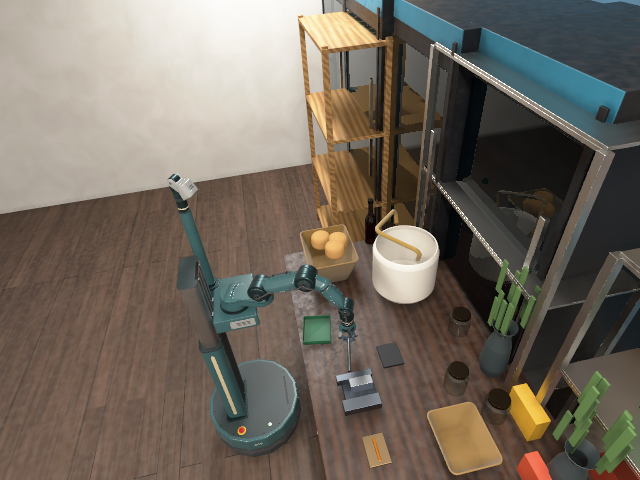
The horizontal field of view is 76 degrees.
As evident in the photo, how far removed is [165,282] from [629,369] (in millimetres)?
3265

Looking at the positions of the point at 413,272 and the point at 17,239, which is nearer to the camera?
the point at 413,272

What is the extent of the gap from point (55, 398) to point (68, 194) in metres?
2.675

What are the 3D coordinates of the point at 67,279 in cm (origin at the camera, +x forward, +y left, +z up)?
(371.9, 229.4, -35.9)

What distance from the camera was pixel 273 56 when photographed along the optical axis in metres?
4.171

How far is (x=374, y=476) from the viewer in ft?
5.075

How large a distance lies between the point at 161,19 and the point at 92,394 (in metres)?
3.249

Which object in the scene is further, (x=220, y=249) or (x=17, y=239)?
(x=17, y=239)

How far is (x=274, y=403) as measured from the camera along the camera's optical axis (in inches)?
94.32

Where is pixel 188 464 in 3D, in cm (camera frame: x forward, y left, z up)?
(240.1, 77.2, -131.7)

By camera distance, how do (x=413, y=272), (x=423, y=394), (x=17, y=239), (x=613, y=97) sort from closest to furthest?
(x=613, y=97) → (x=423, y=394) → (x=413, y=272) → (x=17, y=239)

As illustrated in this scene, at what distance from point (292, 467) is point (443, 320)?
4.005 feet

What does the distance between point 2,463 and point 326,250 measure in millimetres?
2366

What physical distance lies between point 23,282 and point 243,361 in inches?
92.74

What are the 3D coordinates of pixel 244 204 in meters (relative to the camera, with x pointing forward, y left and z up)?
(4.442, 0.819, 0.385)

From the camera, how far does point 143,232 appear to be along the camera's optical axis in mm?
4184

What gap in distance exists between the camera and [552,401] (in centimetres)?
217.2

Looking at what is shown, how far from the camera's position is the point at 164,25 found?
3.817 metres

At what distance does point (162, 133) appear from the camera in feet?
14.562

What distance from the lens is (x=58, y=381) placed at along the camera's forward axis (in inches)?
114.15

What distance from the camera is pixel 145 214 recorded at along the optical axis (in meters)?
4.432

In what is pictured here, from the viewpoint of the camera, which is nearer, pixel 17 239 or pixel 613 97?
pixel 613 97

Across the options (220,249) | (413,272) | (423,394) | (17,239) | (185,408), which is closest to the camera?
(423,394)
